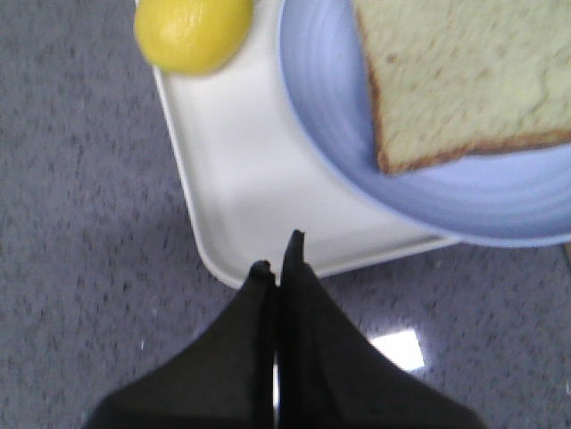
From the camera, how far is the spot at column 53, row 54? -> 11.0 in
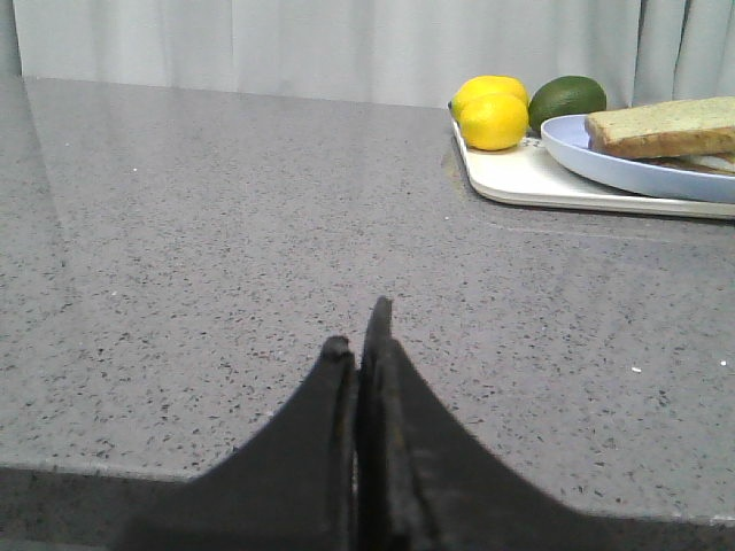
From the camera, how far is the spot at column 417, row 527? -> 2.4 in
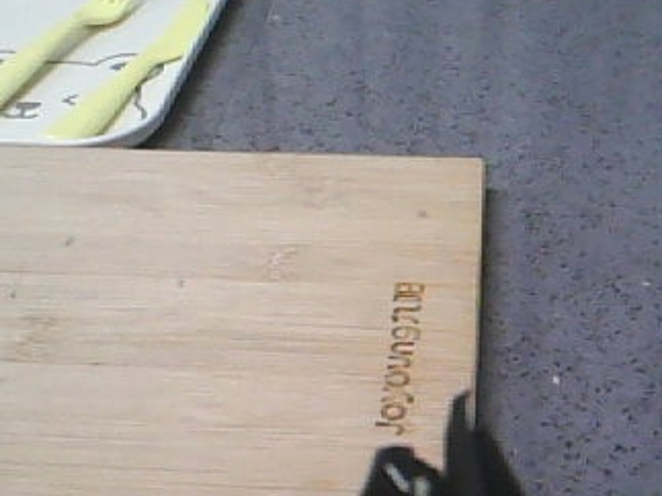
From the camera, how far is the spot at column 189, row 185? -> 15.9 in
